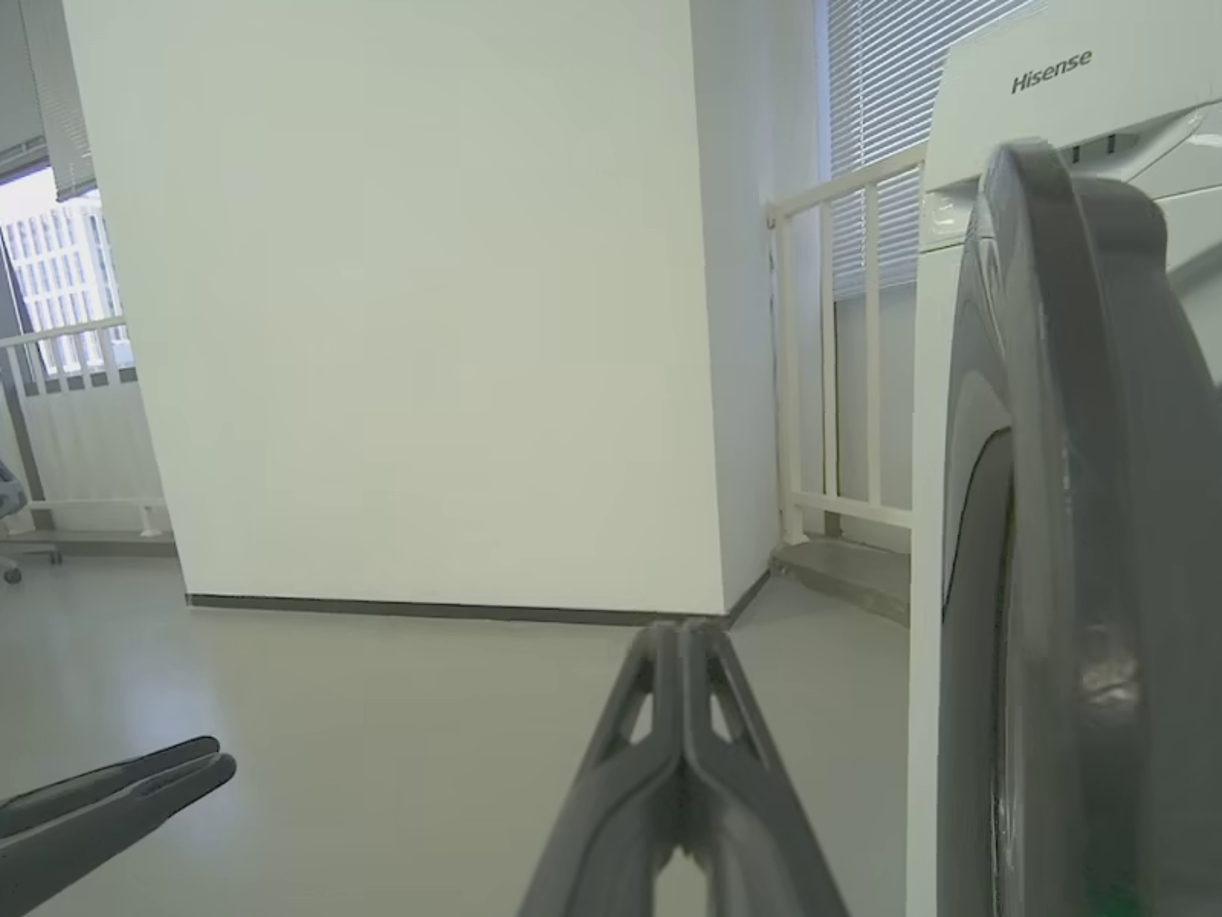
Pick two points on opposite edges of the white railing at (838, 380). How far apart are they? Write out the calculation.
True size ~ 71.7 cm
Opposite edges: (833, 512), (846, 175)
Apparent size = sqrt((846 - 833)**2 + (512 - 175)**2) = 337 px
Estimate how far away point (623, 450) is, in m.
1.645
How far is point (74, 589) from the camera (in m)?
2.342
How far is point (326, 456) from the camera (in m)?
1.848
